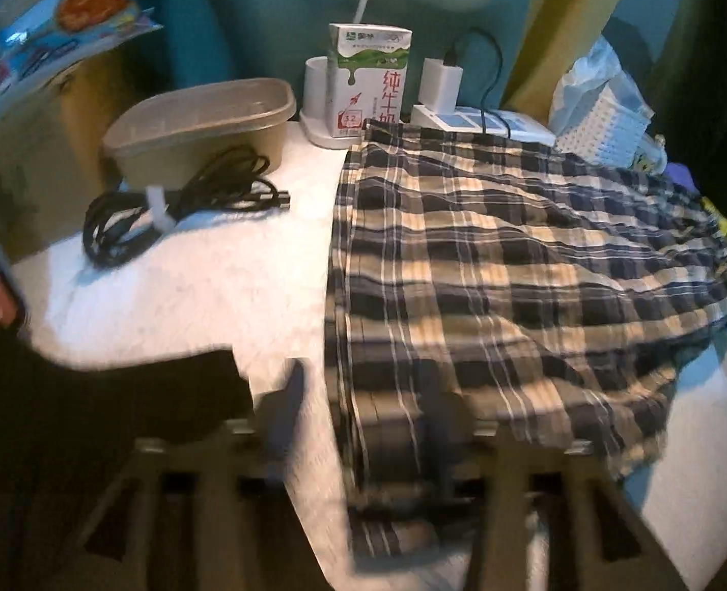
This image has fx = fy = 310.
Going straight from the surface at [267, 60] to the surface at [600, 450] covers 0.39 m.
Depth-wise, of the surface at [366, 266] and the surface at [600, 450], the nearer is the surface at [600, 450].
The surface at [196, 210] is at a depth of 0.19 m.
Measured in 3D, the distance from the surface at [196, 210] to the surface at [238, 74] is 0.18 m.
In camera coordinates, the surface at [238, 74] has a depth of 0.25 m.
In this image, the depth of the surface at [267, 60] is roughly 0.24 m.
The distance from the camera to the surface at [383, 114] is 0.25 m.
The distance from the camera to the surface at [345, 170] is 0.23 m.
